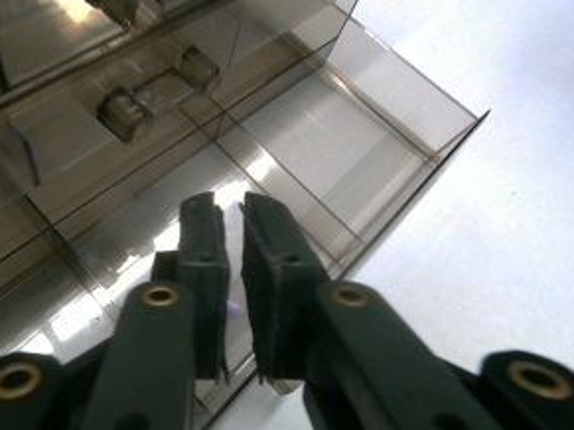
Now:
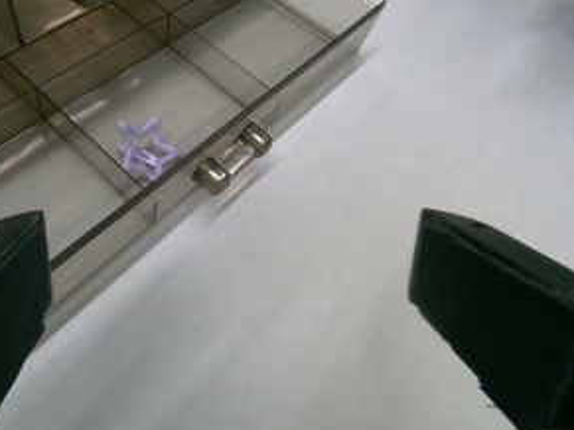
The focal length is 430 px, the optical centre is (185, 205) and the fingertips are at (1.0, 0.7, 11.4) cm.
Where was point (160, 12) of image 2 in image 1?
[215, 110]
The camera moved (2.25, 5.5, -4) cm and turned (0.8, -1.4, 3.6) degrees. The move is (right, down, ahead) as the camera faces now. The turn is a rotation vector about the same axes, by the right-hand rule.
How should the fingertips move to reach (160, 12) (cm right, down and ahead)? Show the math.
Match in image 1: (215, 110)
Lens distortion: small
Corrected for the turn = (215, 110) rotated by (-0.8, 1.4, -3.6) degrees = (220, 114)
Shift in y = 114 - 12 = 102 px
Pixels from centre = 114 - 205 = -91 px
Depth = (focal length * move down - pixels from centre * move ahead) / shift = (430 * 5.5 - (-91) * (-4)) / 102 = (2365 - 364) / 102 = 2001 / 102 = 19.6 cm
Right of the camera = (x - centre x) * depth / focal length = (160 - 185) * 19.6 / 430 = -1.1 cm
Down from the camera = (y - centre y) * depth / focal length = (12 - 205) * 19.6 / 430 = -8.8 cm
Offset = (right, down, depth) - fingertips = (-1.1, -8.8, 19.6) - (1.0, 0.7, 11.4) = (-2.1, -9.5, 8.2) cm
Between the fingers? no
